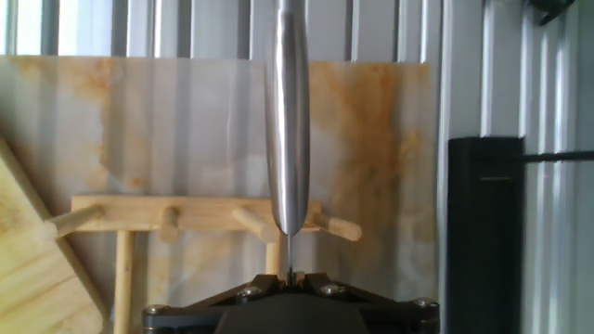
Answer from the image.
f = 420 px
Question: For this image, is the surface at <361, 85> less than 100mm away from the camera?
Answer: No

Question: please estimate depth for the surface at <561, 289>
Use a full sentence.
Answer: The photo places the surface at <561, 289> at a depth of 375mm.

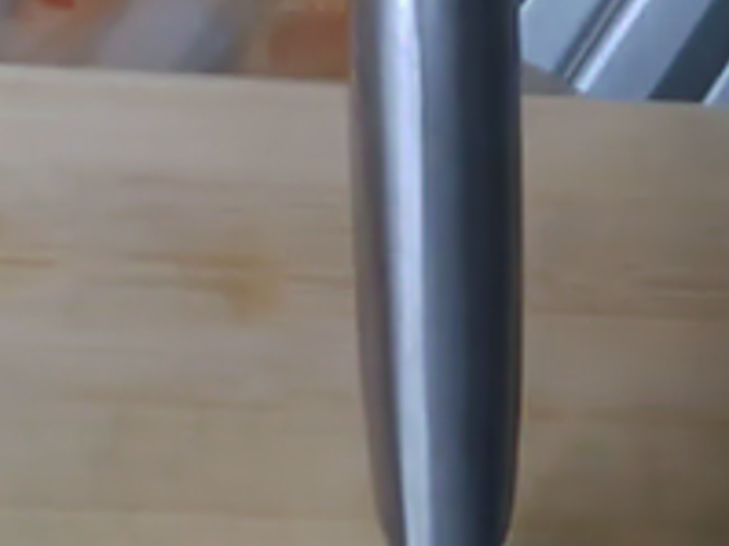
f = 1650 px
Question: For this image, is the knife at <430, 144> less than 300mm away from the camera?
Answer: Yes

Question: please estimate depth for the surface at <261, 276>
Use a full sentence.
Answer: The photo places the surface at <261, 276> at a depth of 298mm.

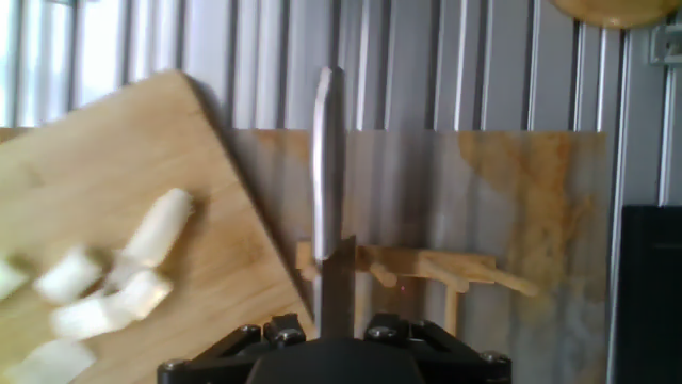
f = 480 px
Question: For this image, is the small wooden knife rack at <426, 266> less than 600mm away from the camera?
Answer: Yes

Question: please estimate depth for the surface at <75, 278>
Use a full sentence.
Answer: The photo places the surface at <75, 278> at a depth of 336mm.

